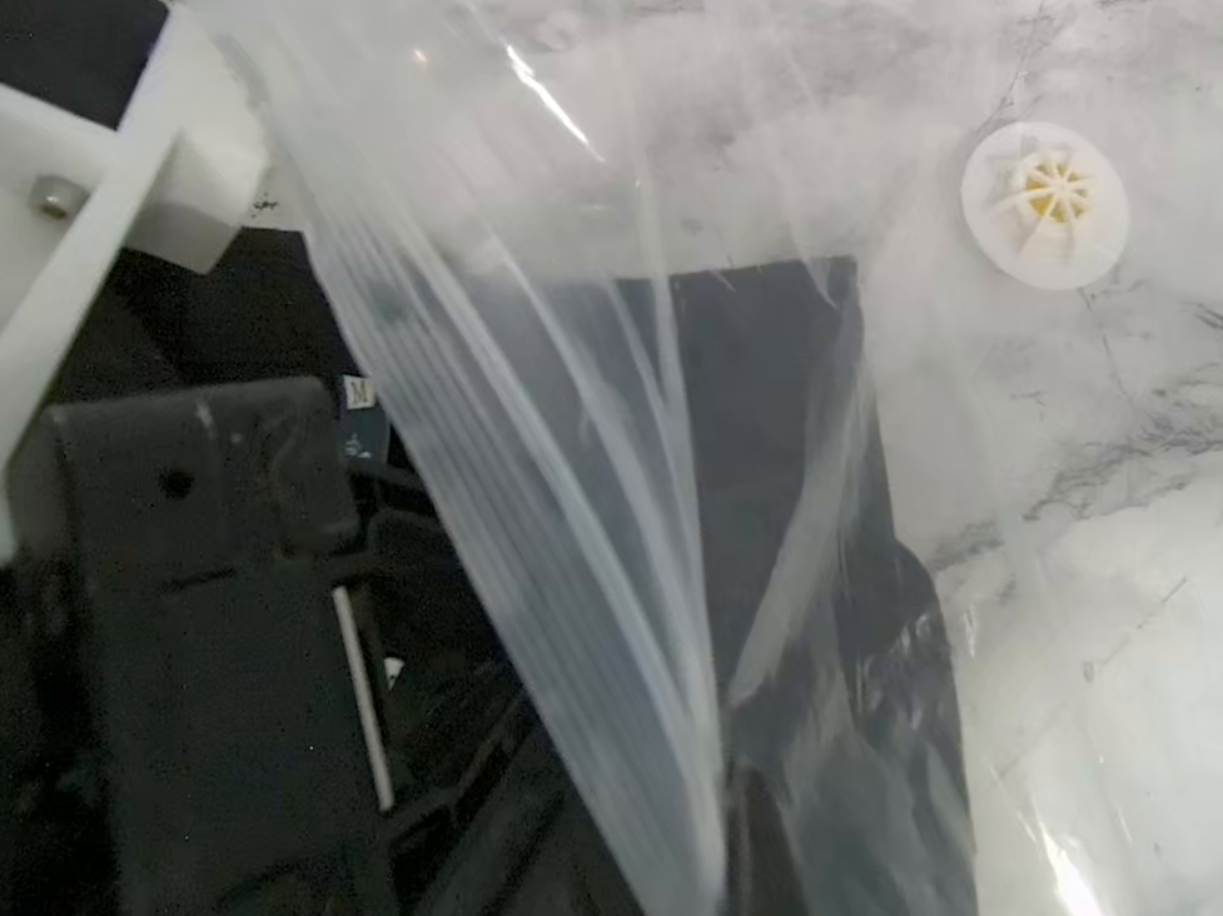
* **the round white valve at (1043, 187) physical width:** 2.2 inches
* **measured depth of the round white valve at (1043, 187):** 11.1 inches
